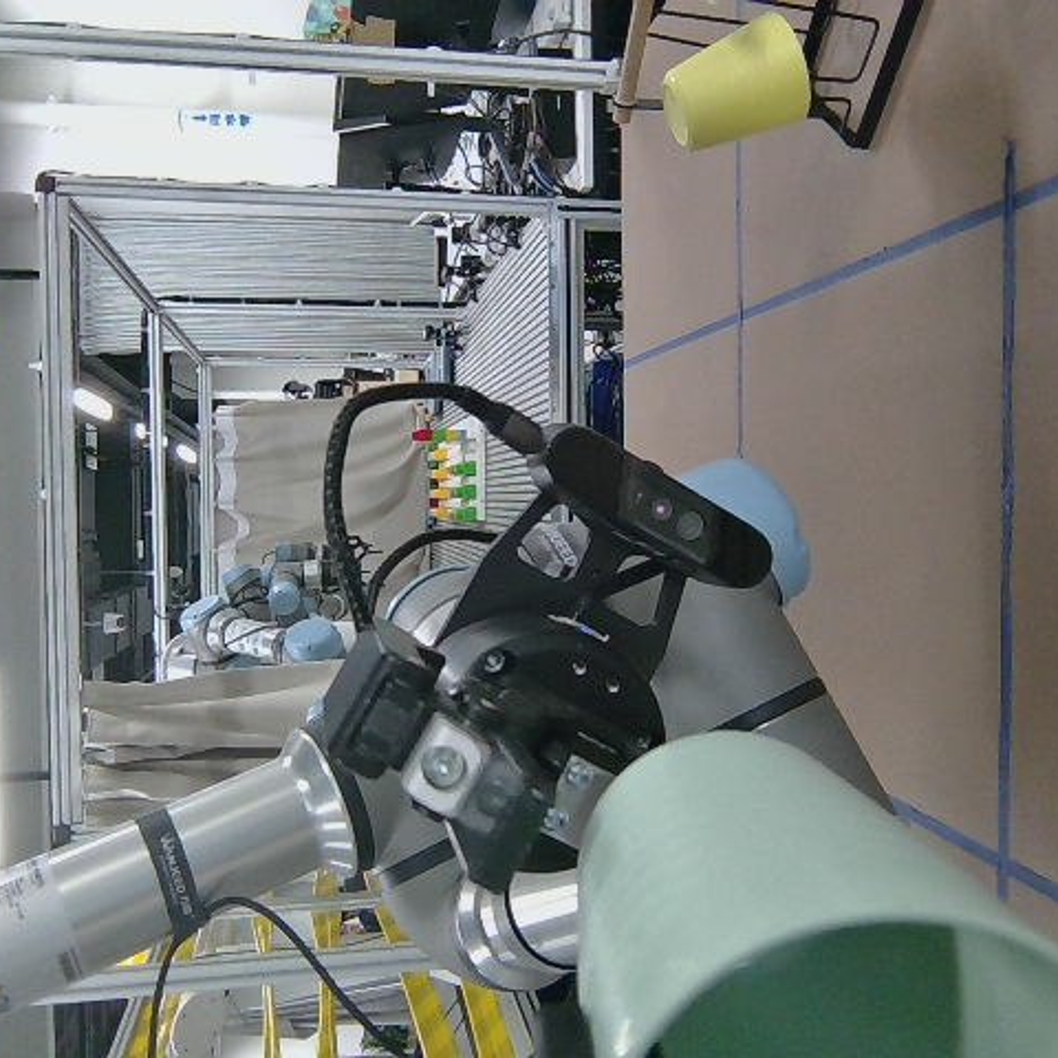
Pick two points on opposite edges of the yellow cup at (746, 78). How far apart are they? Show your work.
Physical span ~ 9.5 cm
Opposite edges: (665, 106), (803, 60)
Span in pixels = sqrt((803 - 665)**2 + (106 - 60)**2) = 145 px
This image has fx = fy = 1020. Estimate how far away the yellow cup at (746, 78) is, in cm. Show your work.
Depth = focal length * physical span / span in pixels = 1020 * 9.5 / 145 = 66.8 cm
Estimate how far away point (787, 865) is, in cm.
14.9
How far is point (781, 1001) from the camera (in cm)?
16.6
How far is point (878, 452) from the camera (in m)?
0.759
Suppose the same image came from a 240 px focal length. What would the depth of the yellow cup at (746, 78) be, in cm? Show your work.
Depth = focal length * physical span / span in pixels = 240 * 9.5 / 145 = 15.7 cm
